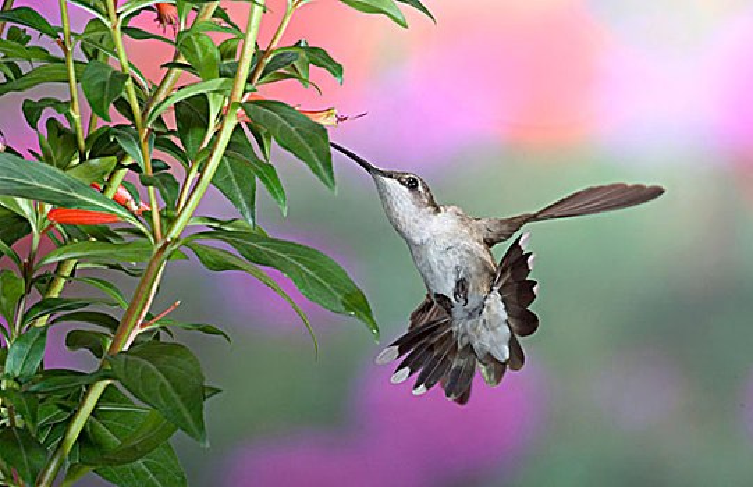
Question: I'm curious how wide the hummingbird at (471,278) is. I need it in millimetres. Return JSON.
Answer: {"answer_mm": 77}

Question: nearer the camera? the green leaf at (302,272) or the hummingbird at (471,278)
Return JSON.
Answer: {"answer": "green leaf"}

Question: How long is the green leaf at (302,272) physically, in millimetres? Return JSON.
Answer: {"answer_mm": 47}

